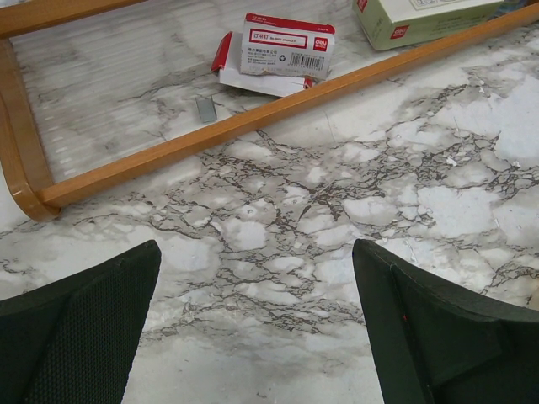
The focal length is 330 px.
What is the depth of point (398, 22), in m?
0.264
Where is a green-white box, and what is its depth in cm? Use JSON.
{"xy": [393, 23], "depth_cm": 26.3}
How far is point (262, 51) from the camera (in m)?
0.245
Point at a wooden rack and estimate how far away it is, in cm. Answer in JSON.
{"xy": [40, 197], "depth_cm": 19.8}
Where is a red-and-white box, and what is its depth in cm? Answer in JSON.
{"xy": [281, 46], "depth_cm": 24.2}
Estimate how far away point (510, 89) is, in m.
0.295
